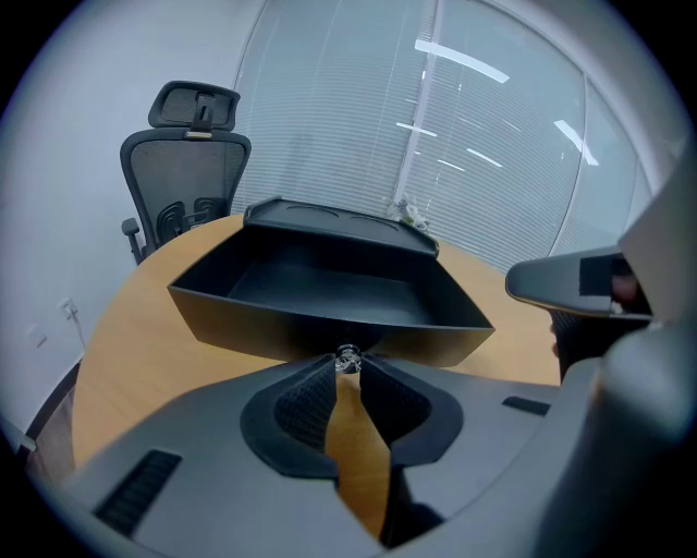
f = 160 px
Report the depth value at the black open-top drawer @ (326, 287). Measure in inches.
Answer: Estimated at 6.7 inches.
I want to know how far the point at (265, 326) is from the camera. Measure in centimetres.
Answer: It's about 10.0 centimetres away.
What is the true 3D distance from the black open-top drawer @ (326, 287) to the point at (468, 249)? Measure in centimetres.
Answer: roughly 88.1 centimetres
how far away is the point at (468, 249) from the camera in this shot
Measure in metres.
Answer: Estimated at 0.732 metres.
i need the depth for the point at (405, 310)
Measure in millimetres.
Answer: Somewhere near 169 millimetres.
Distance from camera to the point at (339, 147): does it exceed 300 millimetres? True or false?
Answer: true
